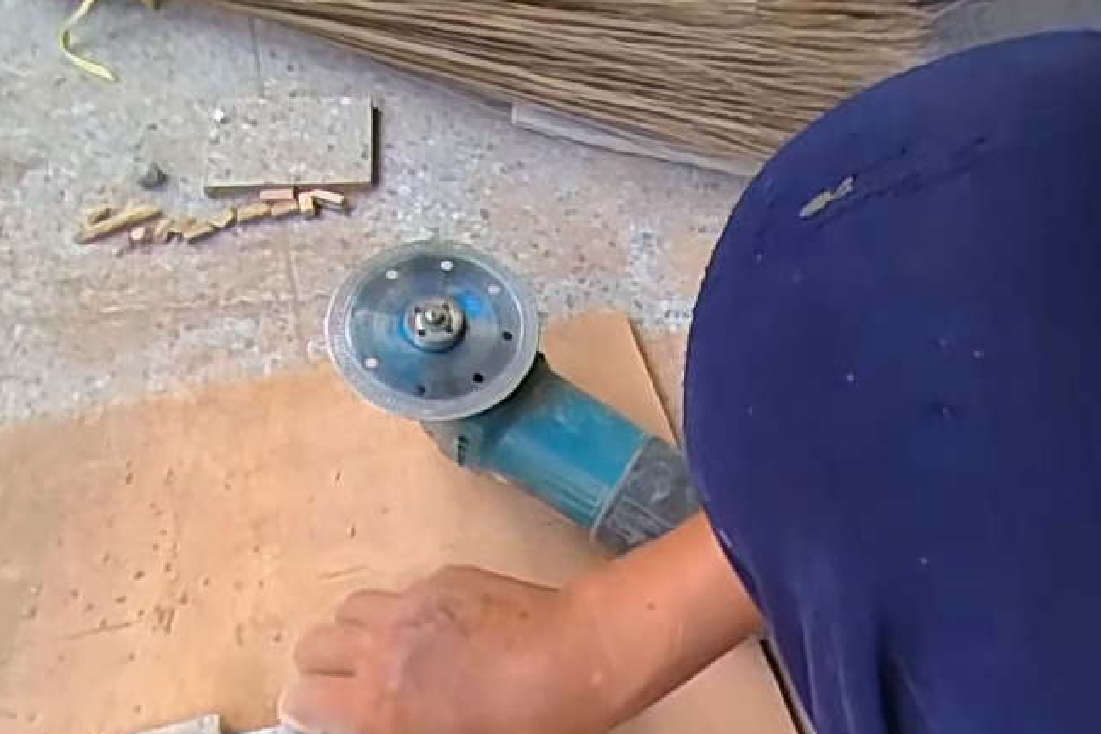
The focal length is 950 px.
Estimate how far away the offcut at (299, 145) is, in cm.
65.7
